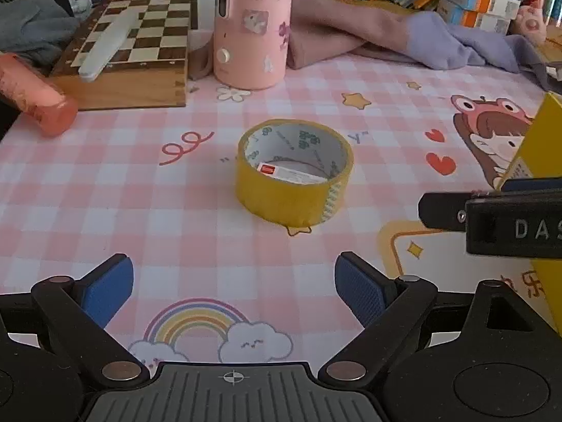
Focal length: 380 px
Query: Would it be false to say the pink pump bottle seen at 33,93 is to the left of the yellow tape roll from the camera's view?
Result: no
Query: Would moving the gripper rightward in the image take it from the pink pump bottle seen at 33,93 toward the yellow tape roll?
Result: yes
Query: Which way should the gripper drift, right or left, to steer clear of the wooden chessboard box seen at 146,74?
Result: right
